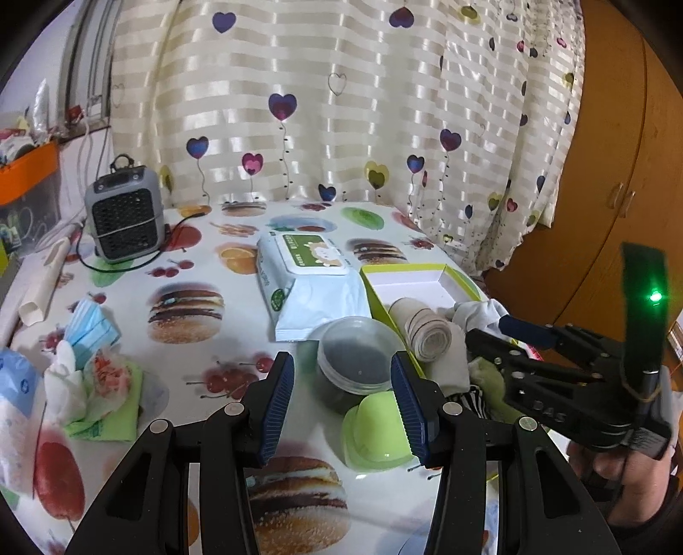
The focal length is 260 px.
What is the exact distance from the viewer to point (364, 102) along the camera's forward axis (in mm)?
473

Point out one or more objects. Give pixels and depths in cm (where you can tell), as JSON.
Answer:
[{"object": "clear jar", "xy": [357, 357]}, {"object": "green lid", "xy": [378, 431], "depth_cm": 14.5}, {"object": "table", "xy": [128, 290], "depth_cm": 25.9}]

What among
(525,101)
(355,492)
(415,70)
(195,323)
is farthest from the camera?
(525,101)

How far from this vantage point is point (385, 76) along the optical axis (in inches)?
17.21

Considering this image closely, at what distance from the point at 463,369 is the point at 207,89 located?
596mm

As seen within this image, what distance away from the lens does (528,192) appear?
68.5 cm

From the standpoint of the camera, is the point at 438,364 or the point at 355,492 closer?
the point at 355,492

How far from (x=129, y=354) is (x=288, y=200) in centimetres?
47.9

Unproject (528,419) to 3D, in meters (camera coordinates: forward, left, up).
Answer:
(0.062, -0.061, -0.042)

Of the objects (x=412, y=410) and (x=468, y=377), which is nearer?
(x=412, y=410)

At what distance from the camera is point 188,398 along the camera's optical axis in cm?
18.7

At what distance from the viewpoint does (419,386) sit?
89 millimetres

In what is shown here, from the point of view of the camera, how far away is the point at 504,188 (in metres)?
0.747

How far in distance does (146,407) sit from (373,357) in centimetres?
20.3

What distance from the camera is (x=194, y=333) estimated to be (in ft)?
0.790

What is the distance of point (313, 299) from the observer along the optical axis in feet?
0.781

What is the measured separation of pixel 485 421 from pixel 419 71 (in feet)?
2.097

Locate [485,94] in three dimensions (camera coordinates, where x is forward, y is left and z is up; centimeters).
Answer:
(50.3, -40.9, 55.3)
